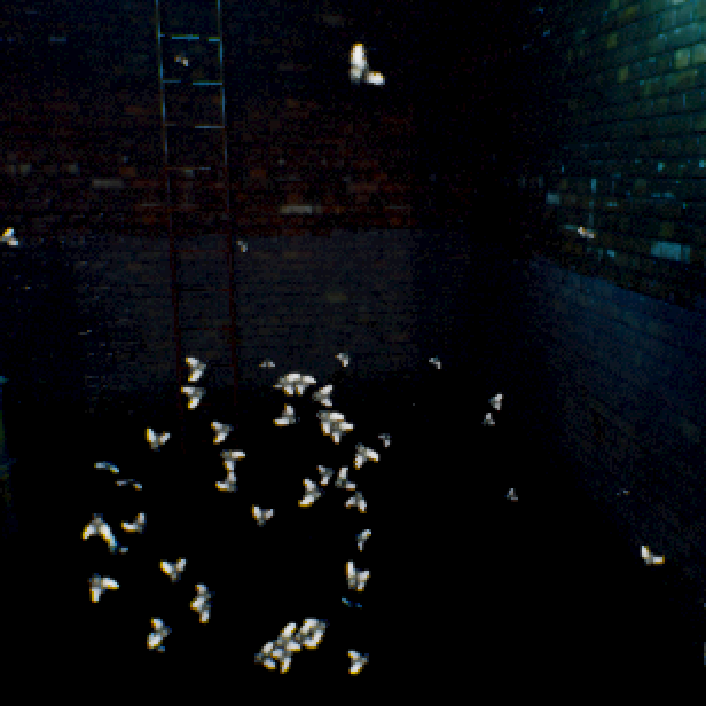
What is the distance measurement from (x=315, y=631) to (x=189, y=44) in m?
5.55

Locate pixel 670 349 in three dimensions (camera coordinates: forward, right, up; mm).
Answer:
(3216, 1470, 17)

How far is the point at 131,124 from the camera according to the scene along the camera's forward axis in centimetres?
594

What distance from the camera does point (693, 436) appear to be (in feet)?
10.0

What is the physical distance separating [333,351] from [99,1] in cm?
322

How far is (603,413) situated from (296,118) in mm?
3583

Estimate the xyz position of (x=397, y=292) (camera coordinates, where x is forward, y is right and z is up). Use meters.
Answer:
(6.46, 0.42, 0.54)

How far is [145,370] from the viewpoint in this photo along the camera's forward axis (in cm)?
642

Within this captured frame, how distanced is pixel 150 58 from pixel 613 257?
3.98m

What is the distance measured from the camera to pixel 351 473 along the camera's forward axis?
6.33m

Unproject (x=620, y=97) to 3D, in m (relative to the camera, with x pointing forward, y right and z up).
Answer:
(3.60, 1.38, 1.32)

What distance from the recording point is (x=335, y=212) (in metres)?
6.26

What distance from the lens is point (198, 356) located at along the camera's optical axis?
21.1ft

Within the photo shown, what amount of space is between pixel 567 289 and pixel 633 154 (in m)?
1.09

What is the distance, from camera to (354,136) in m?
6.12

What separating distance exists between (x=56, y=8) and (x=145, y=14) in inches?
24.1

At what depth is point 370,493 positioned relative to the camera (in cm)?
610

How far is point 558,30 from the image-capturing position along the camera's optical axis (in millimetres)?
4354
